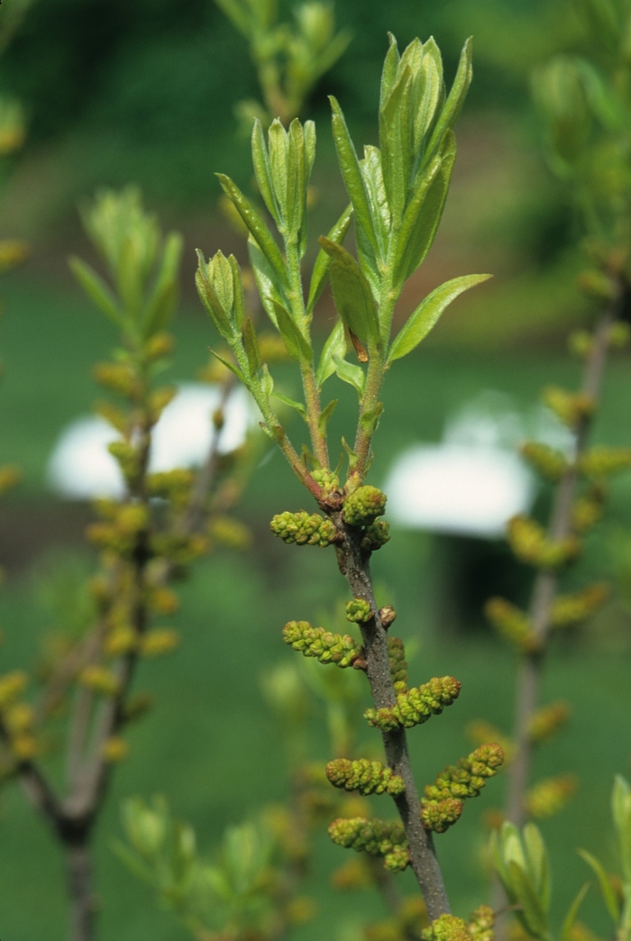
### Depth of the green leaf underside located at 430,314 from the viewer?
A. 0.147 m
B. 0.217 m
B

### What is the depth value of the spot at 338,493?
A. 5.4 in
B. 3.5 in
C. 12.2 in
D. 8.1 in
D

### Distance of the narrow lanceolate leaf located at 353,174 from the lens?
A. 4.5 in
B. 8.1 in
B

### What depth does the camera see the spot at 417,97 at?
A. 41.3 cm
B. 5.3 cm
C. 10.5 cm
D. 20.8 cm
D

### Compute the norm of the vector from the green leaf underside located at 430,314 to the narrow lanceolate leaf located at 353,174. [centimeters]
2.3 cm

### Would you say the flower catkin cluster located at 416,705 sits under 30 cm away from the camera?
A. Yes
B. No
A

